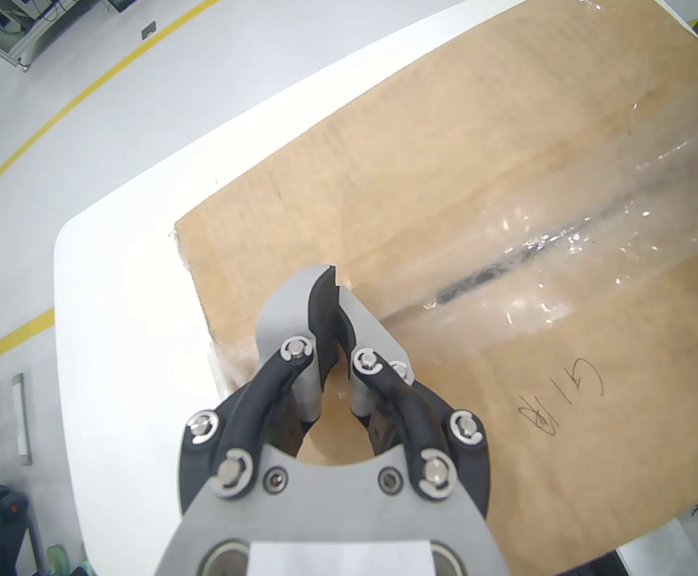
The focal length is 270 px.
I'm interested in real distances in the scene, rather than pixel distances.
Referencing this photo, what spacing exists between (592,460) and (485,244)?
0.314 feet

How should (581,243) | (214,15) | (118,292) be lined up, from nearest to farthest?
(581,243) < (118,292) < (214,15)

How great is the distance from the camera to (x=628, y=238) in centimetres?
11.0

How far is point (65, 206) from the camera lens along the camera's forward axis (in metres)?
1.37

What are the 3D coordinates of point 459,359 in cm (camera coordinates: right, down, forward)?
(4.6, 3.0, 11.4)

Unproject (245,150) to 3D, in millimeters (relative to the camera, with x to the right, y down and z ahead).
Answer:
(-146, -194, 372)

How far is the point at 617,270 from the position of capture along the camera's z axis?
0.360ft

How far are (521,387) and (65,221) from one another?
210.5 centimetres

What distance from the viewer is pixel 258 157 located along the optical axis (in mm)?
365

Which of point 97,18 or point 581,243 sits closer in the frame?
point 581,243

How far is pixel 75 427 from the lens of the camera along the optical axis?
0.37 metres

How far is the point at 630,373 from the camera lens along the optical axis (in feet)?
0.34

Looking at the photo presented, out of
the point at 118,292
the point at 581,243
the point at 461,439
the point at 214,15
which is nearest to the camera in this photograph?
the point at 461,439

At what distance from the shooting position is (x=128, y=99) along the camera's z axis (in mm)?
1412

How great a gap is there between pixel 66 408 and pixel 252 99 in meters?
1.34

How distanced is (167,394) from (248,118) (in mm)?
402

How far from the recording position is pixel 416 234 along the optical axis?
13.0 centimetres

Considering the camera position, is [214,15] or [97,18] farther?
[97,18]

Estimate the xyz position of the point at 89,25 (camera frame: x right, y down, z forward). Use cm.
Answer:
(-200.4, -204.1, 173.5)

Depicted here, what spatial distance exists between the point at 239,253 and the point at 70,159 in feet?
7.22

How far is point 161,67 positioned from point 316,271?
2.08 meters

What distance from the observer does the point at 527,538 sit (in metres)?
0.10

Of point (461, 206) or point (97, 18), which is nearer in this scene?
point (461, 206)
